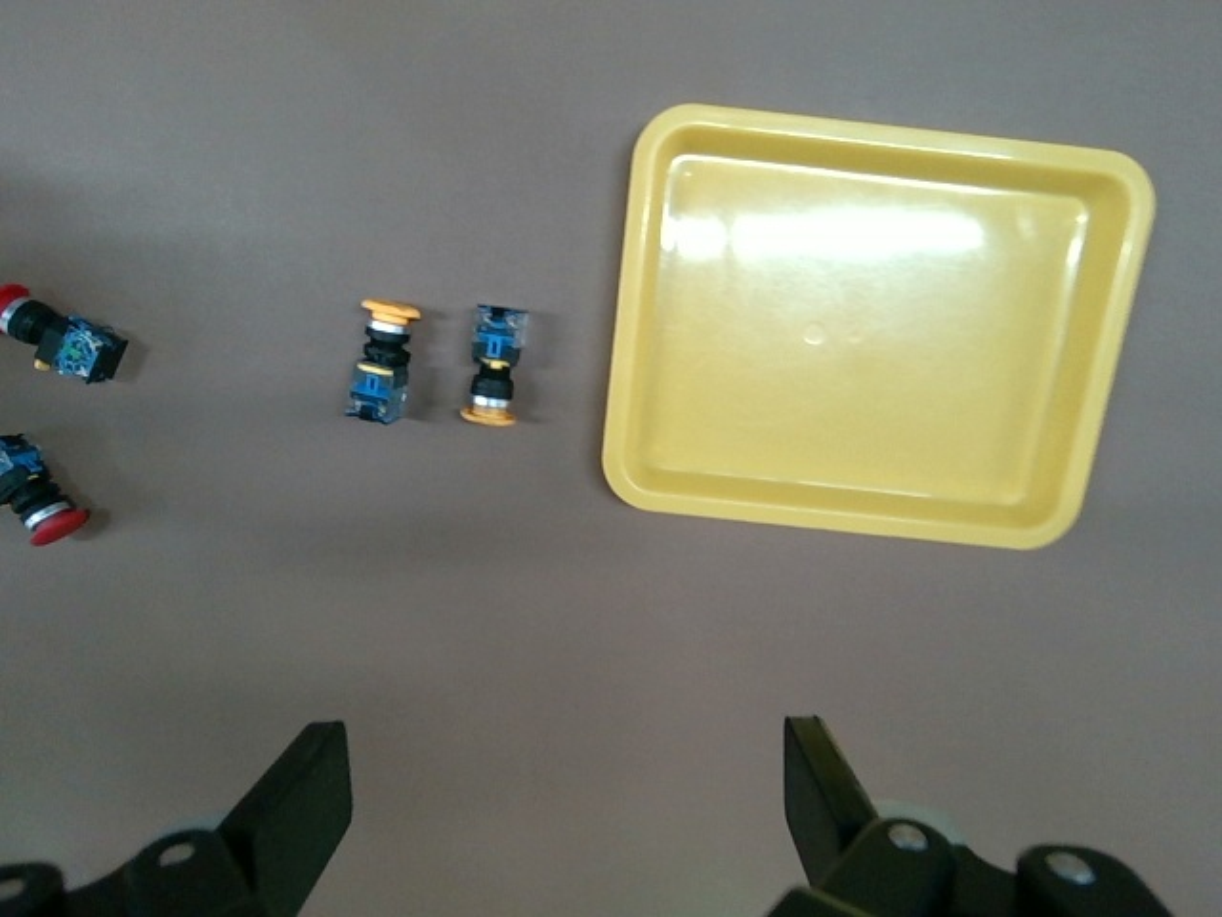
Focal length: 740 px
<question>Does the width of the yellow tray exceed 28 inches? (yes/no)</question>
<answer>No.</answer>
<question>Could you estimate how far the yellow tray is from the camera, in inches? Reply in plain English.</question>
<answer>It's roughly 20.9 inches from the lens.</answer>
